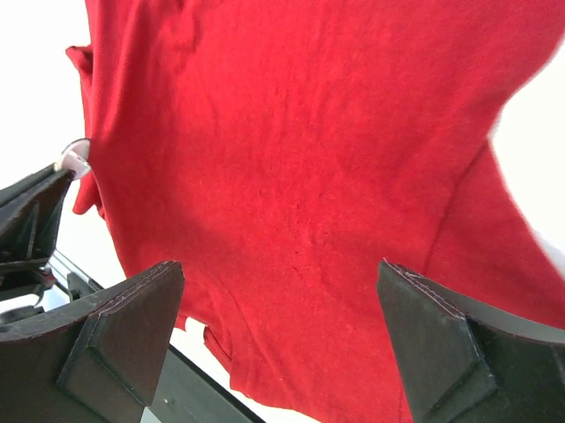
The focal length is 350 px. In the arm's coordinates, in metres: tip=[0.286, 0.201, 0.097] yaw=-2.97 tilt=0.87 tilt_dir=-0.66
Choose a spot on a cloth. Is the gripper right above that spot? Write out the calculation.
Cloth: at (289, 144)
Spot straight below the gripper: (368, 209)
Offset right in the picture ≈ -0.066 m
Offset up in the picture ≈ 0.038 m
Picture right, in the arm's axes = (cos(yaw), sin(yaw)) = (cos(-2.97), sin(-2.97)) = (-0.985, -0.171)
Picture up, in the arm's axes = (-sin(yaw), cos(yaw)) = (0.171, -0.985)
Move = offset right · picture right + offset up · picture up = -0.066 · (-0.985, -0.171) + 0.038 · (0.171, -0.985) = (0.072, -0.026) m
Goal = tip + move = (0.286, 0.201) + (0.072, -0.026) = (0.358, 0.175) m
Distance to move = √(0.072² + (-0.026)²) = 0.077 m
Lined up (within 0.02 m)? 0.077 ≥ 0.02, so no
